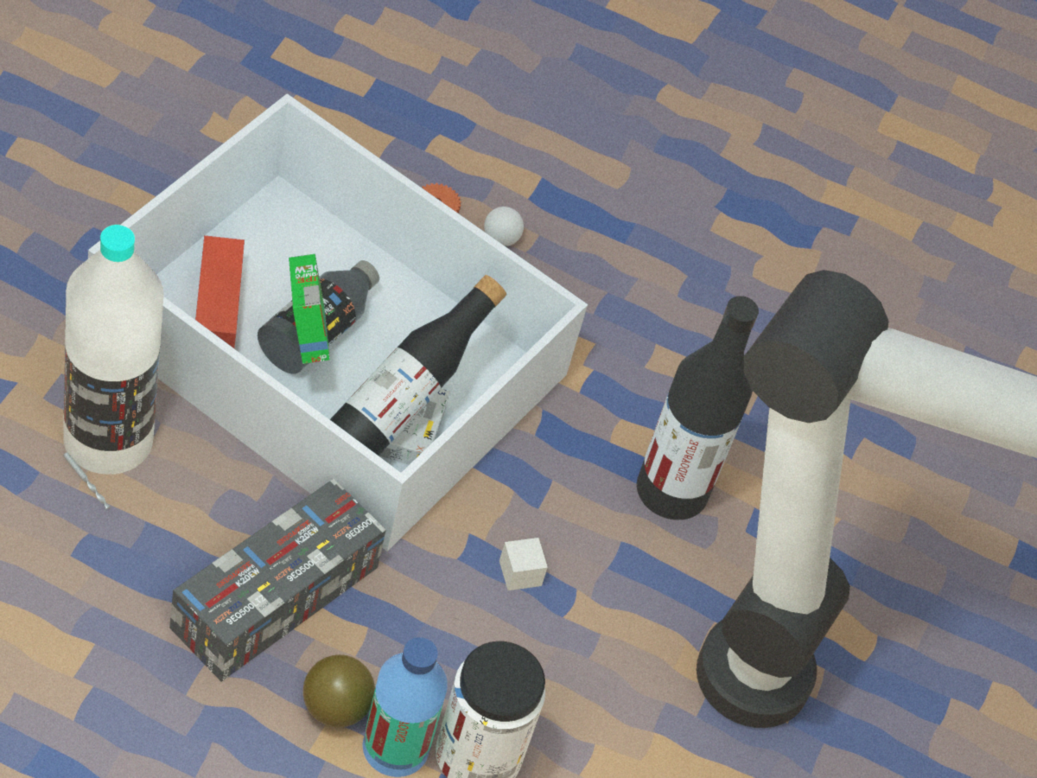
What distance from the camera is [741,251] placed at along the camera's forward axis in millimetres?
2637

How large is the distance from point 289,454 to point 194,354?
0.134 meters

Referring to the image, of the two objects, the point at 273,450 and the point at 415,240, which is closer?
the point at 273,450

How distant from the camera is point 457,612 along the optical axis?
2.301 m

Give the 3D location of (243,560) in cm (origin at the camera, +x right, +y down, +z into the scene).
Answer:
(-25.7, 16.0, 221.3)

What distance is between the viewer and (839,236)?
2.675 metres

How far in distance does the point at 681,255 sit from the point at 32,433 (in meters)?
0.740

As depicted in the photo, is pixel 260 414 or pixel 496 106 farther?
pixel 496 106

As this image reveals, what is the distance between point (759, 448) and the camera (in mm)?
2479

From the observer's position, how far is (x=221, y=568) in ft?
7.232

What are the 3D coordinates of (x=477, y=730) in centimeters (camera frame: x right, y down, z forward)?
(-3.6, 30.2, 209.7)

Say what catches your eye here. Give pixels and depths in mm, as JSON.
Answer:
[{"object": "ball", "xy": [339, 691], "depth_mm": 2158}]

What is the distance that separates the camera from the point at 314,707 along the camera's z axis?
2168 millimetres

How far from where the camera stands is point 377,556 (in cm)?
229.2

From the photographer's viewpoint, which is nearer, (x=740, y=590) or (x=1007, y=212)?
(x=740, y=590)

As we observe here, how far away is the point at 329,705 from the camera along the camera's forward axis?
215.9 cm

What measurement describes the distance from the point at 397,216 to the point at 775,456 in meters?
0.634

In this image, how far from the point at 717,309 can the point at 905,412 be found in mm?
626
